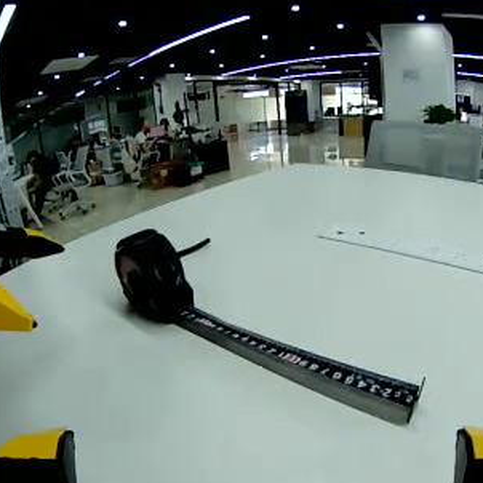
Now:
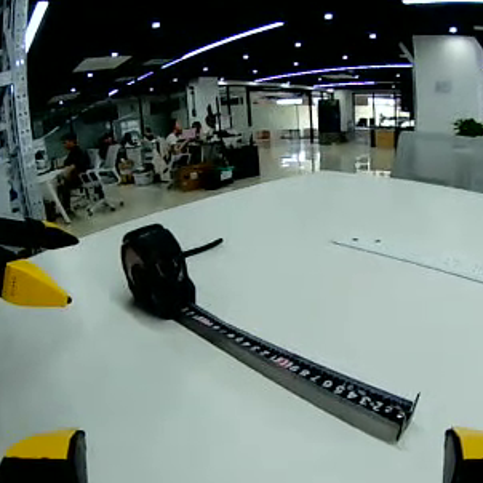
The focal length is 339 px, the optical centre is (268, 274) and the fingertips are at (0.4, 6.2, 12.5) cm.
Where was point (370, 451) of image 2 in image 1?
[378, 437]
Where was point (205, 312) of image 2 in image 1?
[206, 314]
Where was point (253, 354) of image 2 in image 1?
[260, 352]
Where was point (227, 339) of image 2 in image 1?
[232, 339]
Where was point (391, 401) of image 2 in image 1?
[399, 387]
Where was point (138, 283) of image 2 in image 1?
[134, 290]
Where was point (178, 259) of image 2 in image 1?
[175, 263]
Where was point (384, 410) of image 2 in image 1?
[393, 395]
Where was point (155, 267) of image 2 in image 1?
[154, 273]
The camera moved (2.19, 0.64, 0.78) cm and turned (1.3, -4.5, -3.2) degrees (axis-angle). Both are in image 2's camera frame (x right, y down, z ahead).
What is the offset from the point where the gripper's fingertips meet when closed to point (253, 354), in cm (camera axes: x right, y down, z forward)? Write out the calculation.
Same point in image 1: (260, 352)
Lens distortion: small
Without the rotation = (260, 352) rotated by (-1.3, 4.5, 3.2) degrees = (282, 360)
Disparity in x = 282 - 253 = 29 px
Pixels from centre = 282 - 268 = 14 px
Depth = (focal length * move right - pixels from centre * move ahead) / disparity = (339 * 2.19 - 14 * 0.78) / 29 = (742.41 - 10.92) / 29 = 731.49 / 29 = 25.2 cm
Right of the camera = (x - centre x) * depth / focal length = (253 - 268) * 25.2 / 339 = -1.1 cm
Down from the camera = (y - centre y) * depth / focal length = (354 - 274) * 25.2 / 339 = 5.9 cm
From the fingertips = (right, down, depth) - fingertips = (-1.1, 5.9, 25.2) - (0.4, 6.2, 12.5) = (-1.5, -0.3, 12.7) cm
If I closed now, would that point be between the fingertips? no
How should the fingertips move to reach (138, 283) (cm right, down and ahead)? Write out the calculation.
Same point in image 1: (134, 290)
Lens distortion: small
Without the rotation = (134, 290) rotated by (-1.3, 4.5, 3.2) degrees = (163, 291)
Disparity in x = 163 - 138 = 25 px
Pixels from centre = 163 - 268 = -105 px
Depth = (focal length * move right - pixels from centre * move ahead) / disparity = (339 * 2.19 - (-105) * 0.78) / 25 = (742.41 - (-81.9)) / 25 = 824.31 / 25 = 33.0 cm
Right of the camera ≈ -13.3 cm
Down from the camera ≈ 0.9 cm
From the fingertips = (right, down, depth) - fingertips = (-13.3, 0.9, 33.0) - (0.4, 6.2, 12.5) = (-13.7, -5.3, 20.5) cm
If I closed now, would that point be between the fingertips? no
